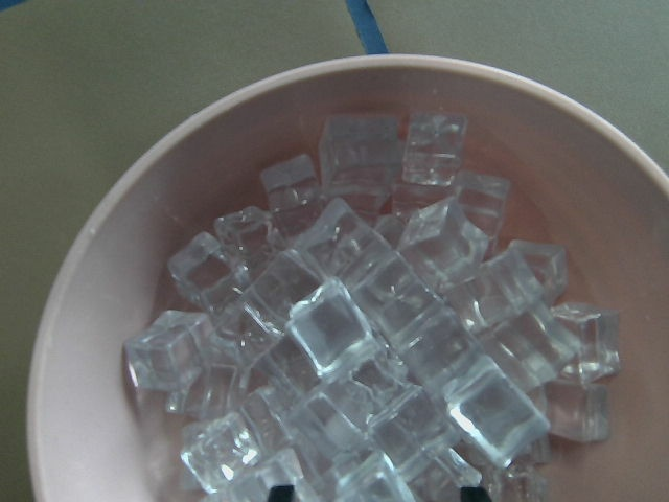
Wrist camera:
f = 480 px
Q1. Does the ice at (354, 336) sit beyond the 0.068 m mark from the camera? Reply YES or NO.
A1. YES

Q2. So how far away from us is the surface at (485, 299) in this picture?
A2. I'd say 17.0 cm.

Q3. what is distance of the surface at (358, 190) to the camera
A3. That's 17.0 cm.

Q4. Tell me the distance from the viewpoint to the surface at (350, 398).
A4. Roughly 16.8 cm.

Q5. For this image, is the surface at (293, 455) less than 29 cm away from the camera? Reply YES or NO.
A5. YES

